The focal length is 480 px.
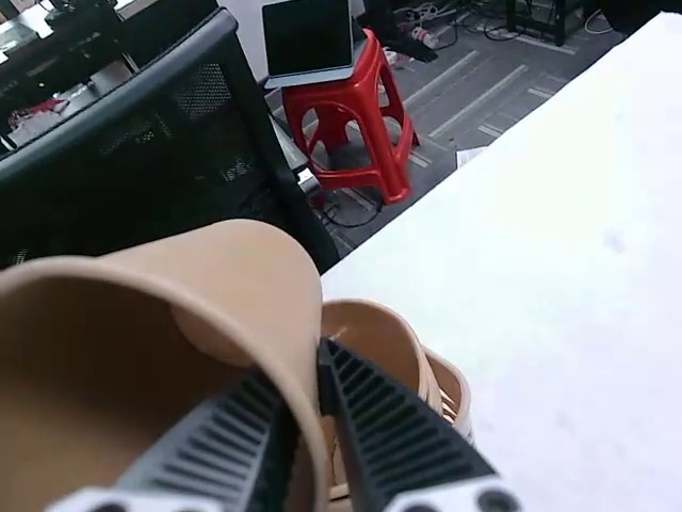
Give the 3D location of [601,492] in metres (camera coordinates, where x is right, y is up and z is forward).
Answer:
(0.153, -0.138, 0.284)

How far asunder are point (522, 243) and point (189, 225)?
16.31 inches

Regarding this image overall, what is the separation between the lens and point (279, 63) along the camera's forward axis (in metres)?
1.346

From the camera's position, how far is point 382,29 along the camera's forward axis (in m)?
2.103

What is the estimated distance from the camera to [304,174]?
74.6 cm

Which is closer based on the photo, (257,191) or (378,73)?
(257,191)

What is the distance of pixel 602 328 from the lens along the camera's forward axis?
343 millimetres

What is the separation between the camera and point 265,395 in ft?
0.341

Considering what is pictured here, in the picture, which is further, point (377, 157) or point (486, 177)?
point (377, 157)

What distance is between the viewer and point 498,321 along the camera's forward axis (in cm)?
37.0

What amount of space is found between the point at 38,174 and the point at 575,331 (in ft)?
1.474

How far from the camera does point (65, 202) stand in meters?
0.473

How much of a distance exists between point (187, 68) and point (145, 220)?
0.683 feet

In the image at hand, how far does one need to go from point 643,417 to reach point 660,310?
0.081m

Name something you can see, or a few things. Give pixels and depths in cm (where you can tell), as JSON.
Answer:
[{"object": "stool", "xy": [346, 112]}, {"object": "chair", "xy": [129, 140], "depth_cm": 46.5}, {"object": "tan paper cup", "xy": [150, 321]}, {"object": "nested cups", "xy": [384, 332]}]

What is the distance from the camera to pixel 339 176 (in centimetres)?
147.0

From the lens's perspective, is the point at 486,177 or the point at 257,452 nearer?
the point at 257,452

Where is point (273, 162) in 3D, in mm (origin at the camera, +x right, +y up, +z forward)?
(-94, 129, 658)
